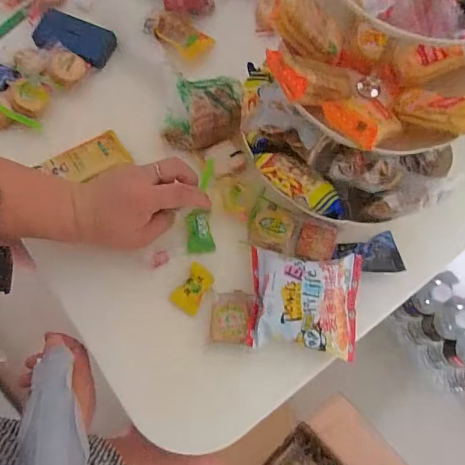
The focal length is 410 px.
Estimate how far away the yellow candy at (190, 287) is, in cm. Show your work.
Endpoints: (207, 269), (179, 309)
Physical size ≈ 5.1 cm
Size in the image = √((207 - 179)² + (309 - 269)²) = 49 px
Depth = focal length × physical size / size in the image = 410 × 5.1 / 49 = 42.7 cm
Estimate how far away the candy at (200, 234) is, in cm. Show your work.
Endpoints: (198, 209), (200, 254)
Physical size ≈ 4.9 cm
Size in the image = √((200 - 198)² + (254 - 209)²) = 45 px
Depth = focal length × physical size / size in the image = 410 × 4.9 / 45 = 44.6 cm
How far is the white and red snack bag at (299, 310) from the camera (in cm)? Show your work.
Endpoints: (348, 255), (347, 361)
Physical size ≈ 10.7 cm
Size in the image = √((348 - 347)² + (361 - 255)²) = 106 px
Depth = focal length × physical size / size in the image = 410 × 10.7 / 106 = 41.4 cm
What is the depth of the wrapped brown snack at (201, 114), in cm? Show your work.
Endpoints: (168, 115), (241, 115)
Physical size ≈ 8.4 cm
Size in the image = 241 - 168 = 73 px
Depth = focal length × physical size / size in the image = 410 × 8.4 / 73 = 47.2 cm
